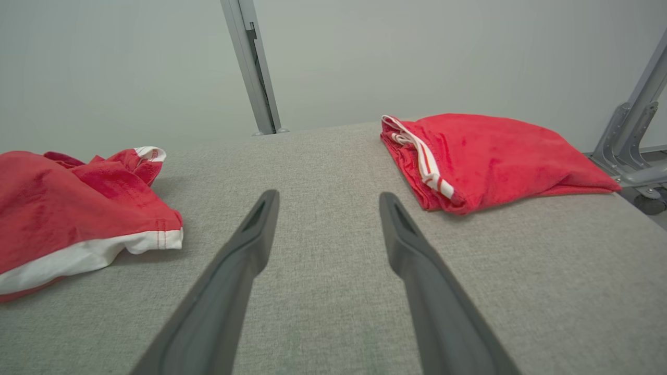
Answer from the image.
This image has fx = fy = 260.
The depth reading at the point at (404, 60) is 61.7 cm.
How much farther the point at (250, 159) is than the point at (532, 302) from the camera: 17.6 cm.
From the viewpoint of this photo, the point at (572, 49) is 60.5 cm away.
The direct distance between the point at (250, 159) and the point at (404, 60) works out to 47.5 cm.
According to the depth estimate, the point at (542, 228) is 20.9 cm from the camera.
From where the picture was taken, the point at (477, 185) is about 22.4 cm away.
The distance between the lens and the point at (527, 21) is 57.0 cm.
